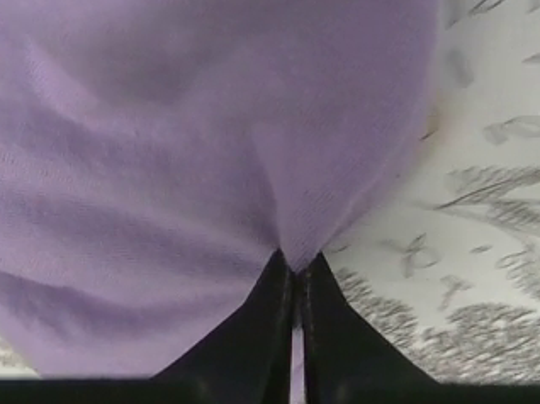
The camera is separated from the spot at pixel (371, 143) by 0.123 metres.
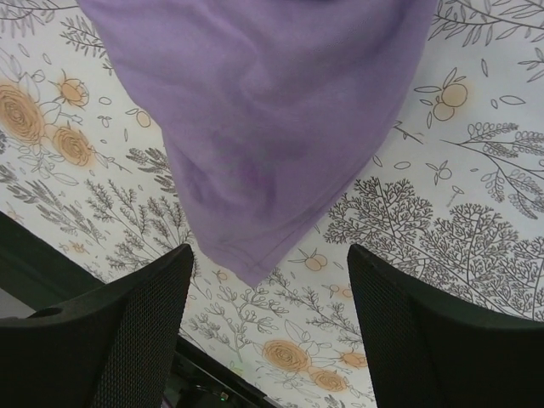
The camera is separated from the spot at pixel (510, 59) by 0.129 metres.
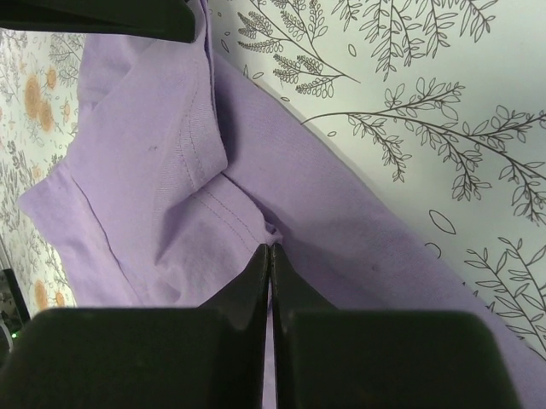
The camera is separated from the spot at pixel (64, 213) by 0.274 metres.
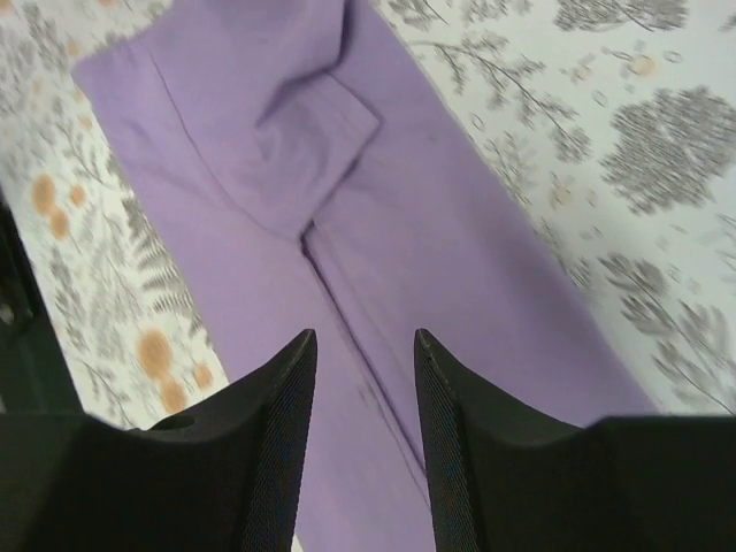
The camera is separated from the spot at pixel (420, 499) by 0.277 metres.
